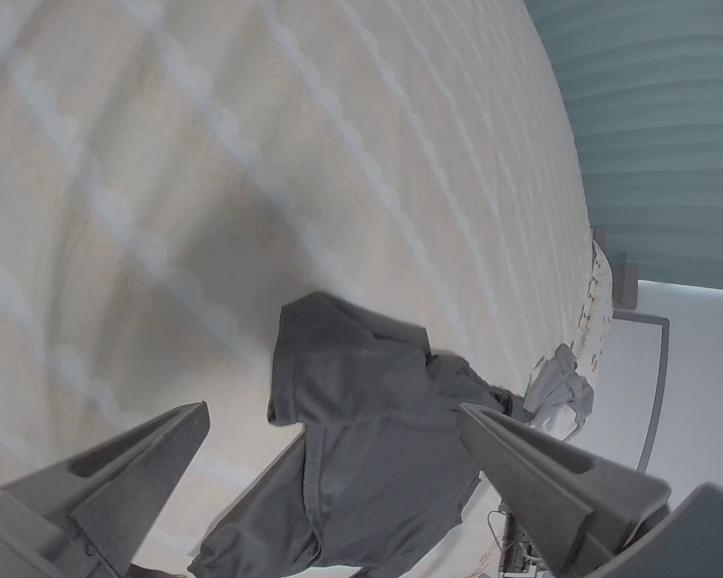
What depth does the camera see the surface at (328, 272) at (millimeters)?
The surface at (328, 272) sits about 181 mm away.
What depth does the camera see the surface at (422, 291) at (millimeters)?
The surface at (422, 291) sits about 248 mm away.
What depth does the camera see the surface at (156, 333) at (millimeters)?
The surface at (156, 333) sits about 117 mm away.
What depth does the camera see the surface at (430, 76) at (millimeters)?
The surface at (430, 76) sits about 230 mm away.
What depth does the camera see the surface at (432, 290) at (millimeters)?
The surface at (432, 290) sits about 257 mm away.
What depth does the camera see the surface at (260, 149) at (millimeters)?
The surface at (260, 149) sits about 140 mm away.
